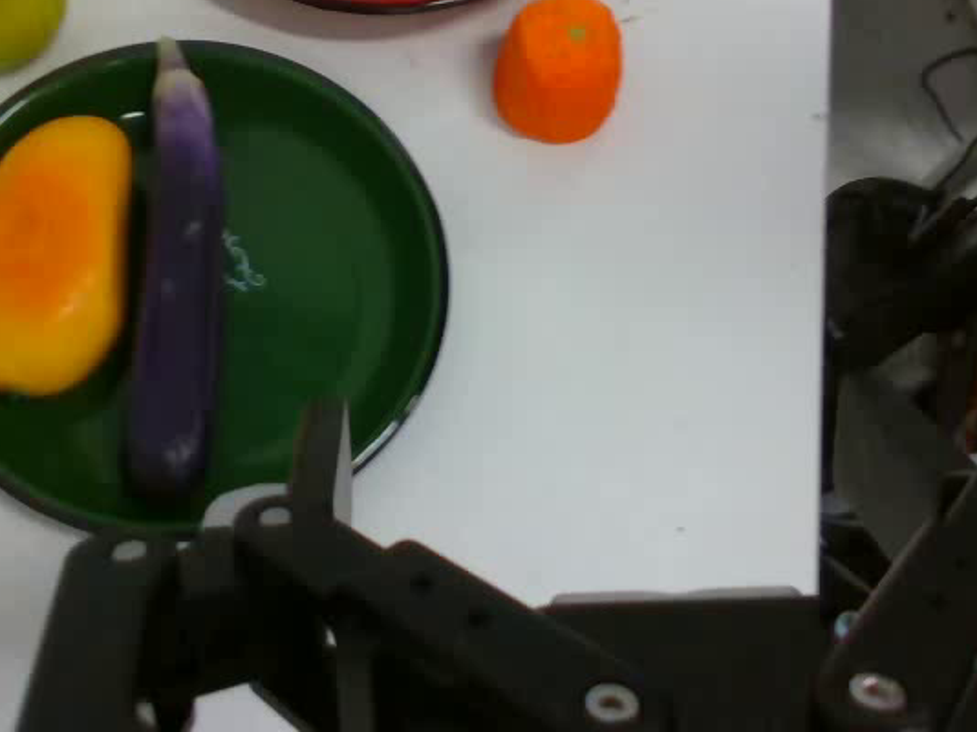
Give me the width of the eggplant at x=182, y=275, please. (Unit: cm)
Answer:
~3.2 cm
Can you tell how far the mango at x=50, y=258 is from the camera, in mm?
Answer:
~439 mm
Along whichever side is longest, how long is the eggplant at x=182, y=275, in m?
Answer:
~0.182 m
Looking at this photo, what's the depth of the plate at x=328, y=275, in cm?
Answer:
~49.2 cm
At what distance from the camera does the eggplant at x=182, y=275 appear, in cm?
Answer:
~44.6 cm
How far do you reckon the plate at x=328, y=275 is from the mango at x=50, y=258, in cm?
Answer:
~11.8 cm
